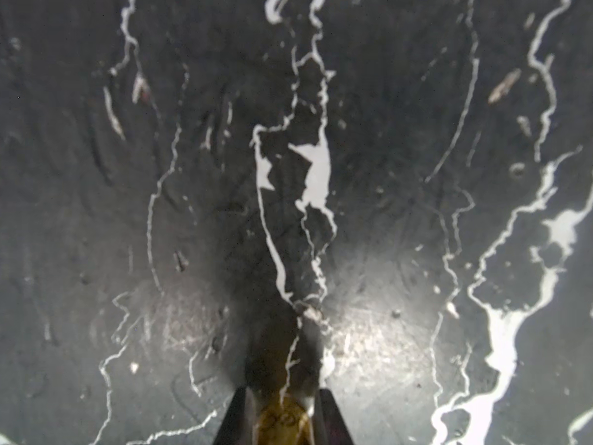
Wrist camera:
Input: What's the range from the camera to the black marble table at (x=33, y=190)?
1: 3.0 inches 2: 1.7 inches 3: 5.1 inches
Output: 1: 3.0 inches
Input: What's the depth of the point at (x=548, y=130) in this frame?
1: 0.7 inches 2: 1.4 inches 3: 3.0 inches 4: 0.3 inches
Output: 3: 3.0 inches
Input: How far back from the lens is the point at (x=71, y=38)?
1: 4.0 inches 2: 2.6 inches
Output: 2: 2.6 inches
